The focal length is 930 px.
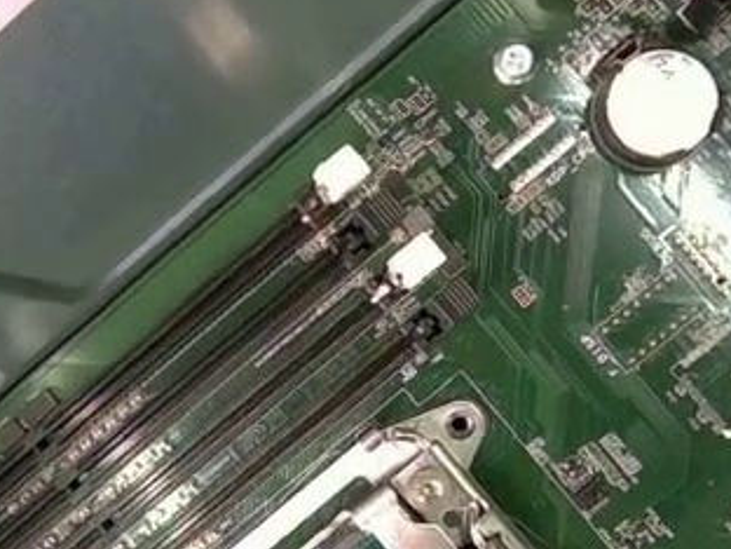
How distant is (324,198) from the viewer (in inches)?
6.74

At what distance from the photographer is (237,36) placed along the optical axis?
0.127 metres

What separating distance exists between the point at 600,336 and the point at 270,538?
0.075 m

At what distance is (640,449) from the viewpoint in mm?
180

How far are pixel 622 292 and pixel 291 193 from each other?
0.216 ft

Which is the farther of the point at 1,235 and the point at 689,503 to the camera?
the point at 689,503

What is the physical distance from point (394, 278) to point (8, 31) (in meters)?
0.096

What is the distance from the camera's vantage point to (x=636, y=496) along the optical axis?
7.06 inches

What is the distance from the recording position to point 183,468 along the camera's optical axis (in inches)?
7.05

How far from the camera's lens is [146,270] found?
0.182m

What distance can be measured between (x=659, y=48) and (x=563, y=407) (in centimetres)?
6.8

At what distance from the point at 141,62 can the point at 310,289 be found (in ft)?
0.249

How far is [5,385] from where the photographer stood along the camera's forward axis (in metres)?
0.182

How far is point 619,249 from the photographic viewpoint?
18.3 cm

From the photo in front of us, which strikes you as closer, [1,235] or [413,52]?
[1,235]

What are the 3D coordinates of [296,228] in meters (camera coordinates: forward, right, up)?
(0.179, -0.013, 0.009)

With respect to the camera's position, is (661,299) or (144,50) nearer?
(144,50)

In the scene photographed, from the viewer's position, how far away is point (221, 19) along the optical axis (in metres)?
0.118

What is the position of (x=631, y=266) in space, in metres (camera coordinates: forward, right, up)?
(0.183, 0.050, 0.001)

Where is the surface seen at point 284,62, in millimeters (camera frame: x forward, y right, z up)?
(149, -13, 33)

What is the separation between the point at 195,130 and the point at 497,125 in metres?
0.065
